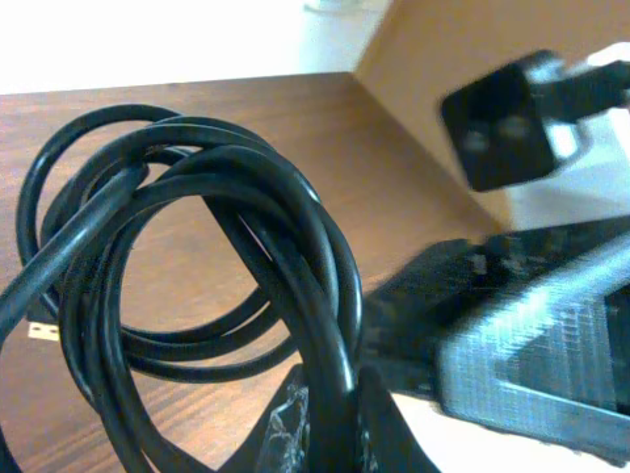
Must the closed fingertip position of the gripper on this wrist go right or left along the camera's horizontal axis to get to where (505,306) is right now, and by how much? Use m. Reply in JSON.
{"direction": "right", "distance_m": 0.037}

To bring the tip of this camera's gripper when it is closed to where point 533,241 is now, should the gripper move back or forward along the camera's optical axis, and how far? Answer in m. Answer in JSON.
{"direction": "forward", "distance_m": 0.047}

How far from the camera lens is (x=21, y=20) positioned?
45.8 cm

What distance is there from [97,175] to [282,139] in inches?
22.50

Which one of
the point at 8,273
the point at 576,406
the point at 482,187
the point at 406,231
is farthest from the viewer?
the point at 406,231

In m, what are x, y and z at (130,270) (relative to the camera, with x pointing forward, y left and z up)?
(0.434, 0.182, -0.033)

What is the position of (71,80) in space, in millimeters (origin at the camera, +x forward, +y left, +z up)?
(542, 300, 192)

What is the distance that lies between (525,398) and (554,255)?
38 millimetres

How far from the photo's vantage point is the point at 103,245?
0.112 metres

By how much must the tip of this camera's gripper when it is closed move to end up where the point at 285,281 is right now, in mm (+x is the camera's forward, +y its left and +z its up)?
(1, 12, 24)

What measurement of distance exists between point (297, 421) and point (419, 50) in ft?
2.871

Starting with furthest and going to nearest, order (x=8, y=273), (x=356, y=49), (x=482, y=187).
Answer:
(x=356, y=49)
(x=8, y=273)
(x=482, y=187)

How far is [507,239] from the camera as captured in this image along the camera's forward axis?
0.517ft

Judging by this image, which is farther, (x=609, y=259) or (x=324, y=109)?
(x=324, y=109)

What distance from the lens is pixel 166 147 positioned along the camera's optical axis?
4.58 inches

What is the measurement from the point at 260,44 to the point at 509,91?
0.631 m

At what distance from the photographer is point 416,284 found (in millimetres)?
153

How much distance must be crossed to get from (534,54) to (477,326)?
10.6cm

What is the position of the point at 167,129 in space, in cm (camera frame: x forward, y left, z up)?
(11.2, 3.8, 2.8)

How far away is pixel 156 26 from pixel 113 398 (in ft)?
1.849

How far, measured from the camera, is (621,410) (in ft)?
0.317

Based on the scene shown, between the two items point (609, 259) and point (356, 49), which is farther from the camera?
point (356, 49)

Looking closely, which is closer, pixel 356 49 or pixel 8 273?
pixel 8 273

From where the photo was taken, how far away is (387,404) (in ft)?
0.241

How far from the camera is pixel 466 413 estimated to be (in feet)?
0.277

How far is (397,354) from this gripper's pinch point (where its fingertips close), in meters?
0.046

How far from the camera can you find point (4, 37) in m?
0.459
